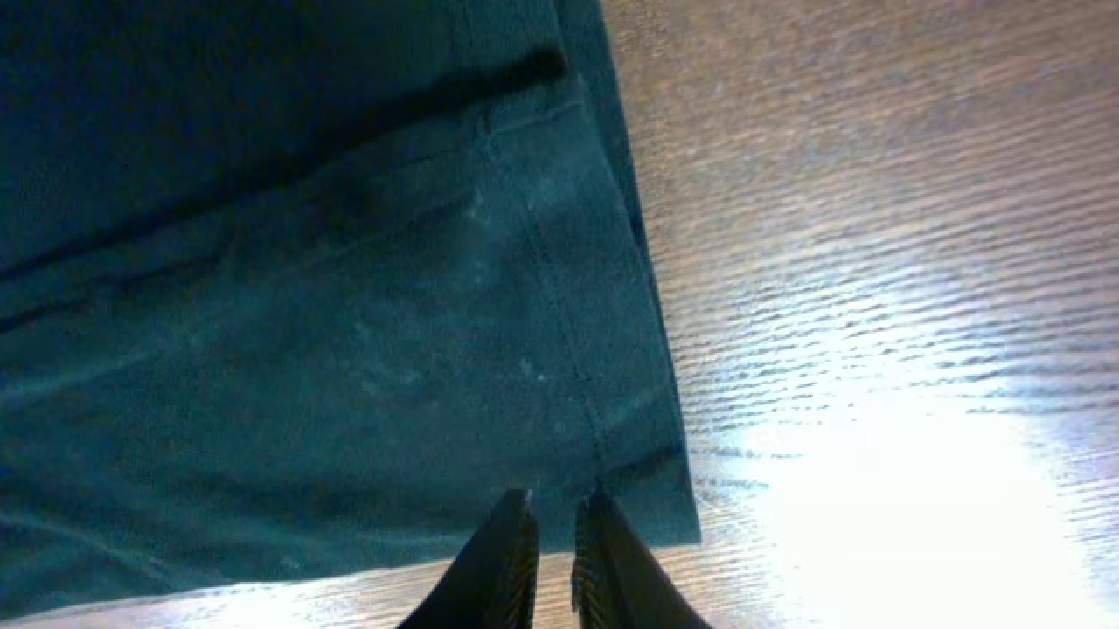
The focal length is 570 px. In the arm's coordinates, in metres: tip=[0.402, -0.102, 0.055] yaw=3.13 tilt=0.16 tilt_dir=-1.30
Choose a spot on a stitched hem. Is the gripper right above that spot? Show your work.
Stitched hem: pixel (586, 315)
Where the gripper would land: (566, 371)
Error right in the image ≈ 0.006 m
Error up in the image ≈ 0.017 m
Image right, in the arm's axes = (cos(yaw), sin(yaw)) = (cos(3.13), sin(3.13)) = (-1.000, 0.012)
Image up, in the arm's axes = (-sin(yaw), cos(yaw)) = (-0.012, -1.000)
Move = error right · image right + error up · image up = 0.006 · (-1.000, 0.012) + 0.017 · (-0.012, -1.000) = (-0.006, -0.017) m
Goal = tip + move = (0.402, -0.102) + (-0.006, -0.017) = (0.396, -0.119) m
Distance to move = √((-0.006)² + (-0.017)²) = 0.018 m
Lined up (within 0.02 m)? 0.018 < 0.02, so yes
